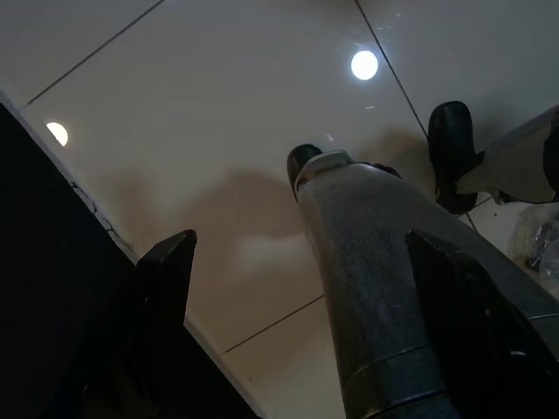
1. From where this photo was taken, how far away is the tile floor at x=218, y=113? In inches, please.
Looks like 21.4 in.
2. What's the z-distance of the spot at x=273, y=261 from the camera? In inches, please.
The depth is 23.4 in.
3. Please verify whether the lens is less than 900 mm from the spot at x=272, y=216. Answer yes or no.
yes
